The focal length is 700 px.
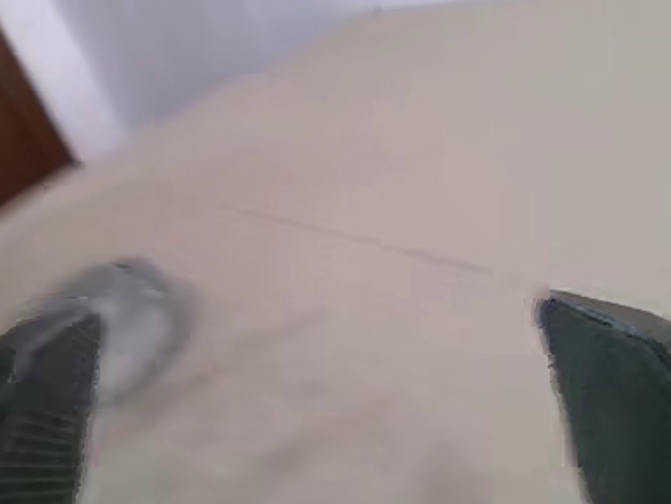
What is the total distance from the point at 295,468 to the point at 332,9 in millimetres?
738

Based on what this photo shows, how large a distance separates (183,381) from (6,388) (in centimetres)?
24.0

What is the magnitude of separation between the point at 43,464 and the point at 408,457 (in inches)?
6.29

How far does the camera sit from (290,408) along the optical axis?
261 millimetres

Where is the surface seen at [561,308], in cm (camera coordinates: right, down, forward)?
(3.1, 0.8, 10.0)

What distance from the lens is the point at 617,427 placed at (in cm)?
8.2

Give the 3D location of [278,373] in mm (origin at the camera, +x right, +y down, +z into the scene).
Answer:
(-23, 49, 281)

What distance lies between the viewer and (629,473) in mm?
80

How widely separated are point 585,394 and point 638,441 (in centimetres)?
1.3

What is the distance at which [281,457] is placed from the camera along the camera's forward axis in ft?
0.788

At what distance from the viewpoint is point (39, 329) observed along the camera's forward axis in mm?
83

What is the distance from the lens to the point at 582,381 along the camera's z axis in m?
0.092

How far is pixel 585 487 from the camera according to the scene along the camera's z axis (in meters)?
0.092

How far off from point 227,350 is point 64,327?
225 millimetres

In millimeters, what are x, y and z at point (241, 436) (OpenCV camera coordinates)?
(-35, 69, 257)

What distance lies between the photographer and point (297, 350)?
11.37 inches

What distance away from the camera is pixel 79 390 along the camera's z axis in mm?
88
